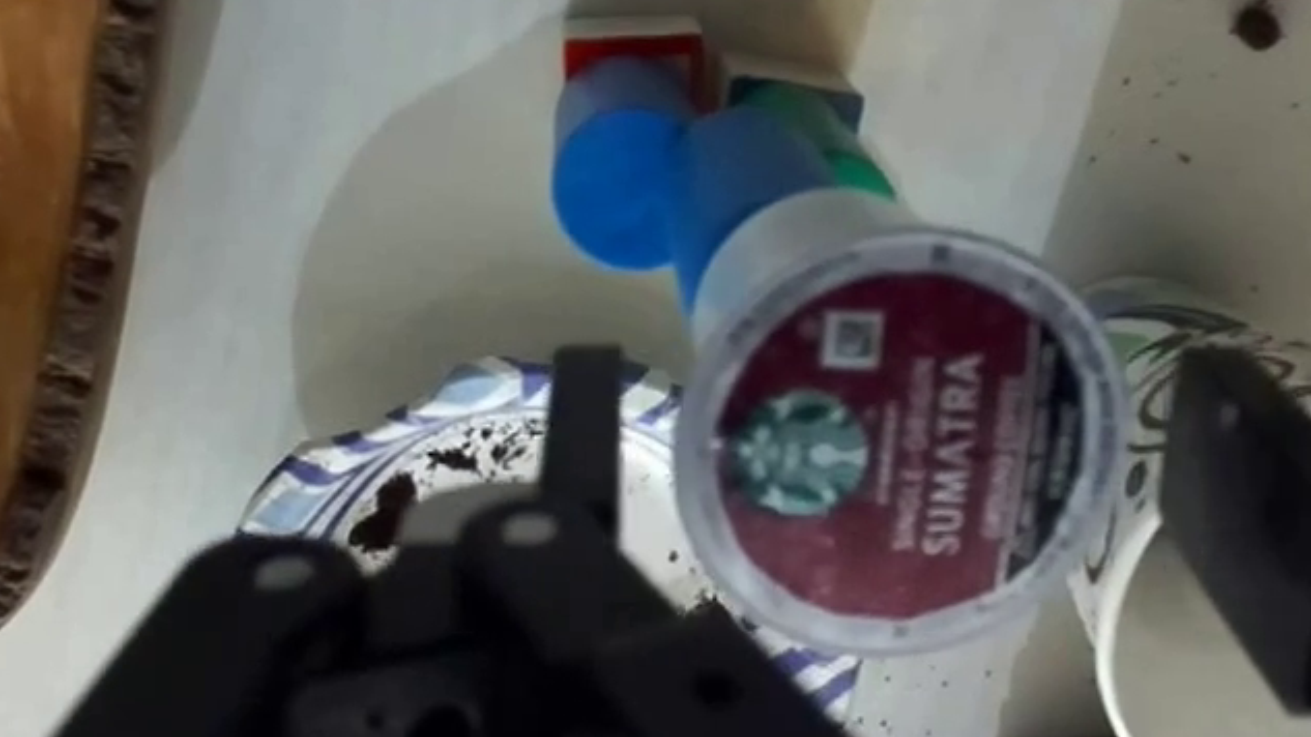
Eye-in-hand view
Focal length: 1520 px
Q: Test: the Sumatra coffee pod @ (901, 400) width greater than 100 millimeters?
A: no
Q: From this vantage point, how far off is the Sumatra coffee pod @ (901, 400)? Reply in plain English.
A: Seen from the camera, the Sumatra coffee pod @ (901, 400) lies at a depth of 172 millimeters.
